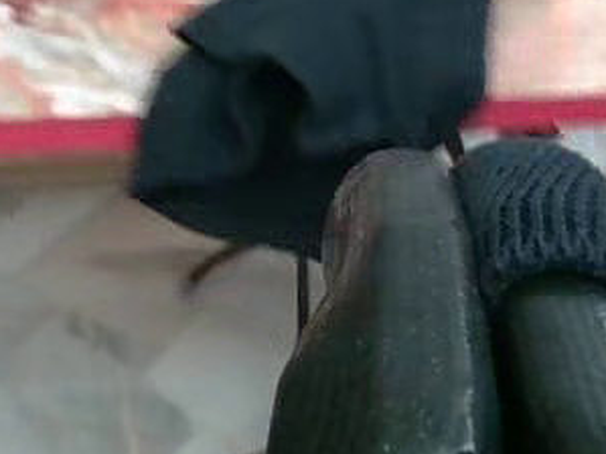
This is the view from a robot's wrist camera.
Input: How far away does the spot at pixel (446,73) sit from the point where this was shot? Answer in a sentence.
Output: From the viewpoint of this photo, the spot at pixel (446,73) is 36.2 centimeters away.
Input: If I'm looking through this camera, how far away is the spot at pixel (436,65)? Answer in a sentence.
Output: From the lens, the spot at pixel (436,65) is about 36.4 centimeters away.
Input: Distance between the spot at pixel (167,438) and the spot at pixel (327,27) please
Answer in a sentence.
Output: Measured in 3D, the distance from the spot at pixel (167,438) to the spot at pixel (327,27) is 83.0 centimeters.
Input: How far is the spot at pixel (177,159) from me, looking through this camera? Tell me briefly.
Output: The depth of the spot at pixel (177,159) is 36.5 centimeters.
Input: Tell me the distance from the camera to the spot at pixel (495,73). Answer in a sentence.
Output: Relative to the camera, the spot at pixel (495,73) sits at a depth of 39.0 centimeters.
